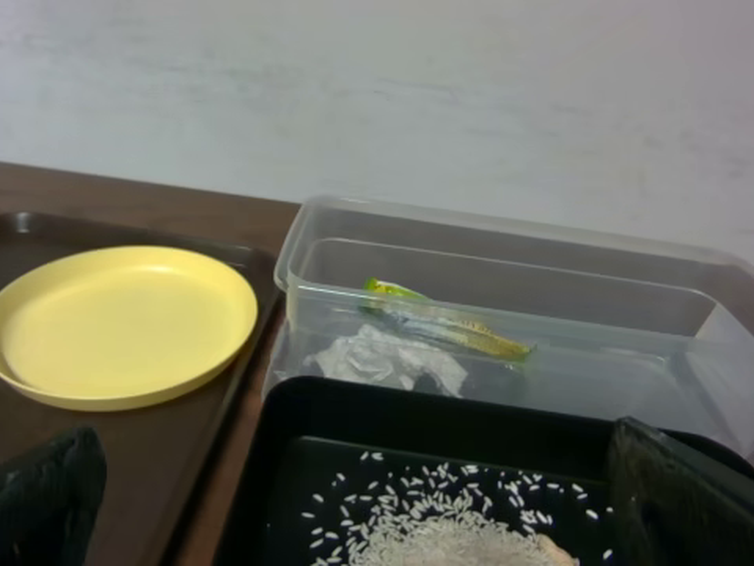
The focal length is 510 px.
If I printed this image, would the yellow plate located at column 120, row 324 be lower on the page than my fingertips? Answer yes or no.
No.
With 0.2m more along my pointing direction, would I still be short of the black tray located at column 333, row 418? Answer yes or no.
no
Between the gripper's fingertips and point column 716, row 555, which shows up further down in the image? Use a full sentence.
In the image, point column 716, row 555 appears further down.
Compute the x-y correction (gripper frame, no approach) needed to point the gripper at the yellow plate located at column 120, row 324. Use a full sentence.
The in-plane displacement from the gripper axis to the yellow plate located at column 120, row 324 amounts to 16.8cm to the left and 11.5cm down.
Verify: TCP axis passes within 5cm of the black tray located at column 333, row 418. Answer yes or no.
no
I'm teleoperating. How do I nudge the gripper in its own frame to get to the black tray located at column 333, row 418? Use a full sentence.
In the gripper's frame, the offset from the fingertips to the black tray located at column 333, row 418 is 0.7cm to the left, 13.0cm down and 17.1cm forward.
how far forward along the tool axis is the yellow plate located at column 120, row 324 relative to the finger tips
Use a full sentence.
The remaining forward travel before the fingers are even with the yellow plate located at column 120, row 324 is 25.7cm.
